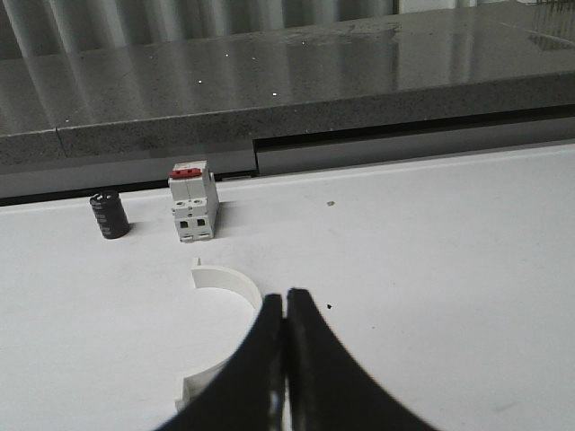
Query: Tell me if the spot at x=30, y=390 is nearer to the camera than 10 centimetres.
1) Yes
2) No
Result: 2
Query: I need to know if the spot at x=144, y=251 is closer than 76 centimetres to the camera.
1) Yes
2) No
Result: 1
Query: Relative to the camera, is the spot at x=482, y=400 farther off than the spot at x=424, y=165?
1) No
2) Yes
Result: 1
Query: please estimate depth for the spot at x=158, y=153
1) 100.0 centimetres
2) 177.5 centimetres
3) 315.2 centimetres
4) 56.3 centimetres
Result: 4
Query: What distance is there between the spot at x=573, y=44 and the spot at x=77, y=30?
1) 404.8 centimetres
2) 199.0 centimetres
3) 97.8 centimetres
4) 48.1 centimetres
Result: 3
